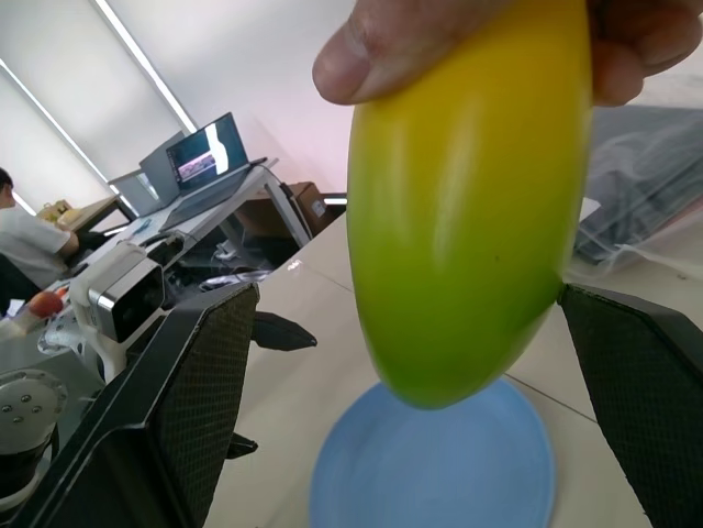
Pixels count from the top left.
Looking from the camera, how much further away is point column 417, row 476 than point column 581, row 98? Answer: 25.6 cm
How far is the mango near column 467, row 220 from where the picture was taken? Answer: 7.8 cm
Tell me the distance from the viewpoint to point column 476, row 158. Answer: 7.6 cm
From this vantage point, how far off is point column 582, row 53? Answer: 7.8 cm
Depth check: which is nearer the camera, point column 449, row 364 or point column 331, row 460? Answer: Point column 449, row 364
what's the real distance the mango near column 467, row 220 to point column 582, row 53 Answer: 3.7 cm
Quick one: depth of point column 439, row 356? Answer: 9.1 cm
